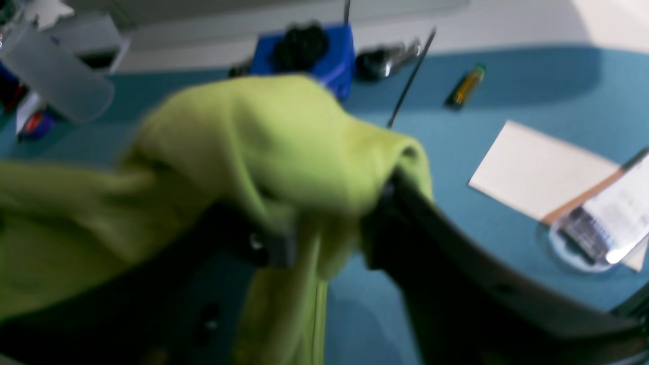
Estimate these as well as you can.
is the point at (343, 310) behind the point at (19, 42) depth-wise

Nope

The point at (535, 133) is how far from the point at (19, 42)?

Going straight from the point at (19, 42) to the point at (535, 133) covers 53.2 cm.

Compared with the point at (490, 69), is the point at (535, 133) closer to the camera?

Yep

what depth is the point at (424, 95) at

The camera is separated from the point at (424, 95) by 27.5 cm.

Measured from the camera, is the point at (605, 37) farther than the point at (28, 136)?

Nope

